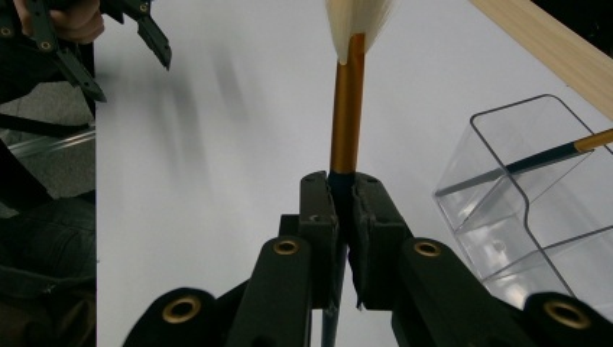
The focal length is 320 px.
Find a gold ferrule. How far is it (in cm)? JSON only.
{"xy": [350, 71], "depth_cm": 8.3}
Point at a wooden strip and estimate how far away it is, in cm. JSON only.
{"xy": [581, 65], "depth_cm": 37.4}
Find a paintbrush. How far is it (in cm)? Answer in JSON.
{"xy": [573, 148], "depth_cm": 18.7}
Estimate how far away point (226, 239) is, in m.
0.28
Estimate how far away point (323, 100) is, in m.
0.35
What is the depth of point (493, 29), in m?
0.39
